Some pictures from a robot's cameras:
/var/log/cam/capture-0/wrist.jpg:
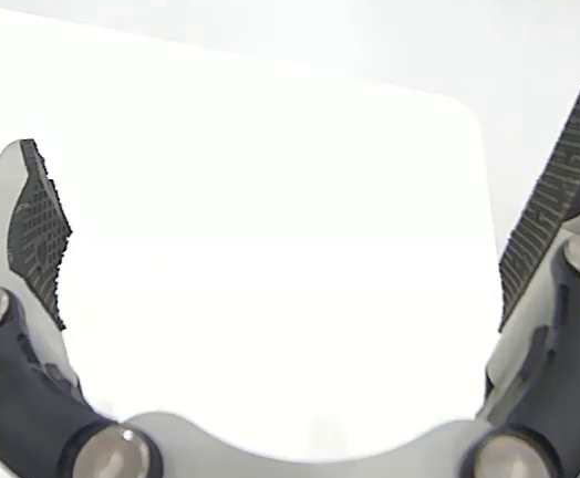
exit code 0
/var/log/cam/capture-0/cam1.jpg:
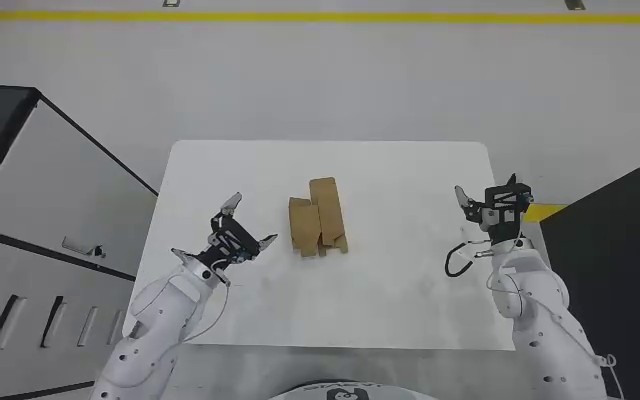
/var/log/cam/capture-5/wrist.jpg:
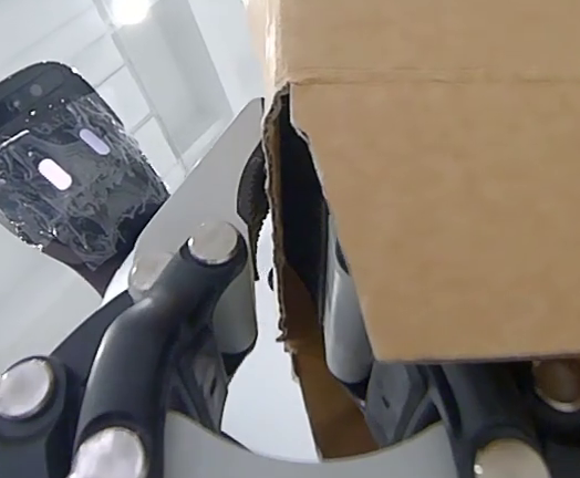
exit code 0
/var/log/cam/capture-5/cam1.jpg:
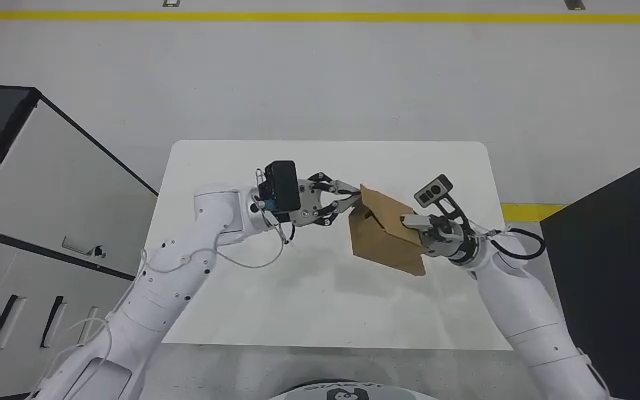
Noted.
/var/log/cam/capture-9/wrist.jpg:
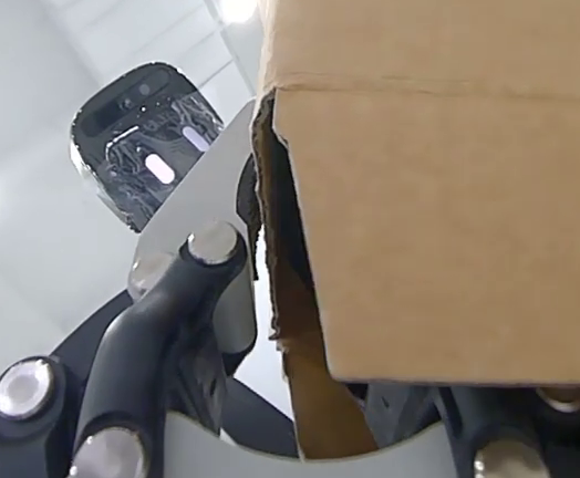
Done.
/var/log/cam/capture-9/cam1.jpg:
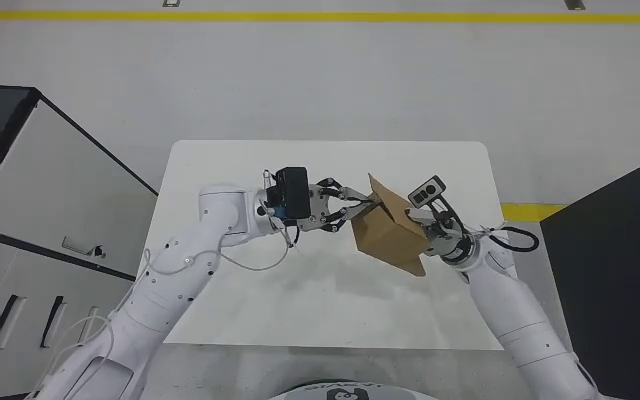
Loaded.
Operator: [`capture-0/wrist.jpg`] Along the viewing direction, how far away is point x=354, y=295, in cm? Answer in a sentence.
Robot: The depth of point x=354, y=295 is 34.4 cm.
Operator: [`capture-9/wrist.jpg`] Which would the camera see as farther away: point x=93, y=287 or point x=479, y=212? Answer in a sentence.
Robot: Measured from the camera, the farther of point x=93, y=287 and point x=479, y=212 is point x=93, y=287.
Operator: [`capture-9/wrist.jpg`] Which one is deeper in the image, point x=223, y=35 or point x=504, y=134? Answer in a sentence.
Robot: Of point x=504, y=134 and point x=223, y=35, the more distant from the viewpoint is point x=223, y=35.
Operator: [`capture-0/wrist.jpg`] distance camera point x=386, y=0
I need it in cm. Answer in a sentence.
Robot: Point x=386, y=0 sits 150.0 cm from the camera.
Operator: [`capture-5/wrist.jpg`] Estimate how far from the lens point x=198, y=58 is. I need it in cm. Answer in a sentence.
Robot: Point x=198, y=58 sits 414.0 cm from the camera.
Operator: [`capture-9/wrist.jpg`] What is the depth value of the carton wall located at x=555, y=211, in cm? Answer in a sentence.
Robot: The photo places the carton wall located at x=555, y=211 at a depth of 7.1 cm.
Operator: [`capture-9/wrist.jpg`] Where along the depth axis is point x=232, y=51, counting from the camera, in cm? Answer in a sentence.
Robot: Relative to the camera, point x=232, y=51 sits at a depth of 391.4 cm.
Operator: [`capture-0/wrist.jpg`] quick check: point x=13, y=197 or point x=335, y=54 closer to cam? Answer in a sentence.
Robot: Looking at point x=13, y=197 and point x=335, y=54, the camera sits closer to point x=13, y=197.
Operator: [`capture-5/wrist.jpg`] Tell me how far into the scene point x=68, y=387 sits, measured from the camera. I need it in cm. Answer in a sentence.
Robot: The z-distance from the camera to point x=68, y=387 is 8.0 cm.
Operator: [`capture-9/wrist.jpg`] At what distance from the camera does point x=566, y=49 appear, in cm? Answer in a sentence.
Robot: Point x=566, y=49 sits 8.5 cm from the camera.
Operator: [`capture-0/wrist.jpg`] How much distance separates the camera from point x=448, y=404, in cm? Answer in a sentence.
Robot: The distance from the camera to point x=448, y=404 is 31.8 cm.
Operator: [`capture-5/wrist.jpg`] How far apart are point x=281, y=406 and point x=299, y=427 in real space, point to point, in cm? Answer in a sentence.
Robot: A straight line from point x=281, y=406 to point x=299, y=427 would be 1.7 cm long.
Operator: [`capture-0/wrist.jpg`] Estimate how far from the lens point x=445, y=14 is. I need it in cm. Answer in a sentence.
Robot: The z-distance from the camera to point x=445, y=14 is 150.1 cm.
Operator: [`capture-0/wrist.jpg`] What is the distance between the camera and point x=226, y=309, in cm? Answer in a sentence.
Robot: The depth of point x=226, y=309 is 33.2 cm.
